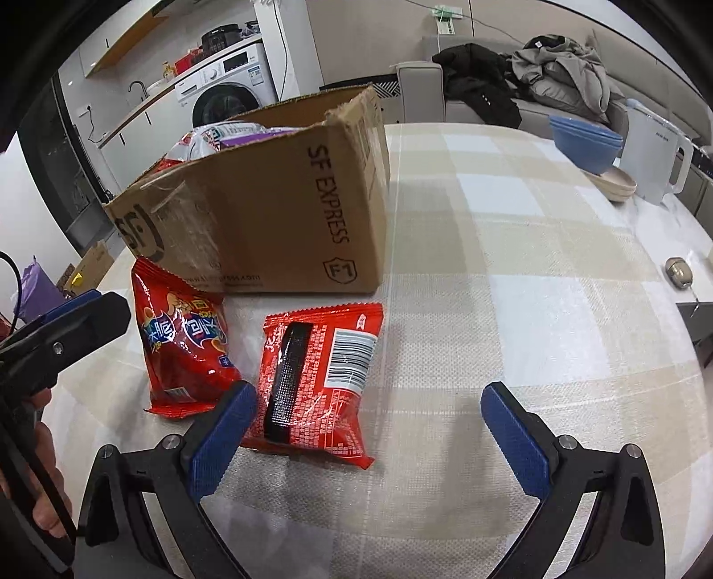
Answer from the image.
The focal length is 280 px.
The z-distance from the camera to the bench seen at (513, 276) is 17.3 centimeters.
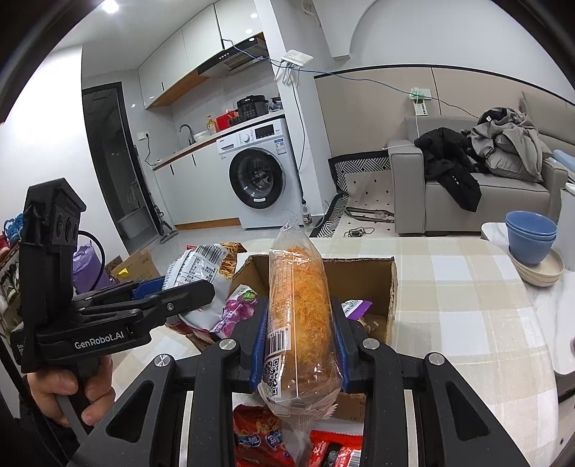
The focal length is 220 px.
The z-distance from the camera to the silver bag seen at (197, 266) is 15.3 centimeters.
